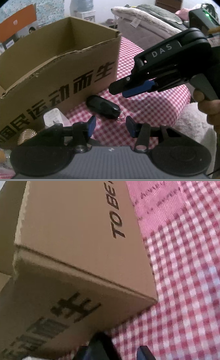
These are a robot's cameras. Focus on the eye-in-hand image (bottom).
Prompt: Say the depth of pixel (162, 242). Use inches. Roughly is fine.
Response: 7 inches.

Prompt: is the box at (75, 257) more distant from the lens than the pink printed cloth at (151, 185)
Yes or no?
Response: No.

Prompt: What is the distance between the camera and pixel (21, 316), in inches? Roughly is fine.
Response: 6 inches.

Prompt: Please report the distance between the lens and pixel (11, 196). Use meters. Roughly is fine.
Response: 0.32 meters.

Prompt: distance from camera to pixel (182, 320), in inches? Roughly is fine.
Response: 6 inches.

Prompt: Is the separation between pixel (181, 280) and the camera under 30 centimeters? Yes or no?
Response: Yes.

